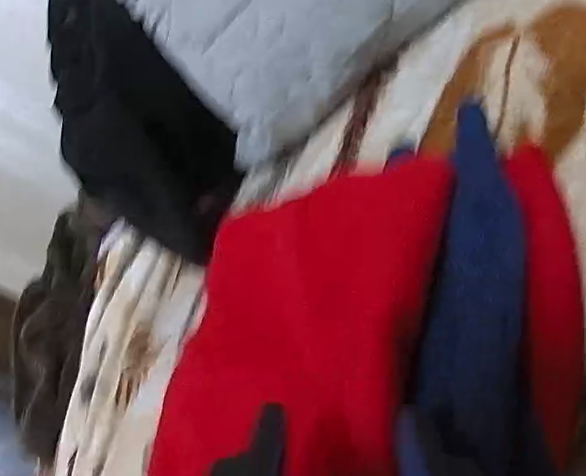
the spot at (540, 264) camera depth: 5.6 inches
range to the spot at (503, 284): 5.4 inches
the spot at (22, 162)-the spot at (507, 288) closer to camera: the spot at (507, 288)
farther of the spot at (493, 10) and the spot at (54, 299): the spot at (54, 299)
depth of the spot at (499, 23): 9.9 inches
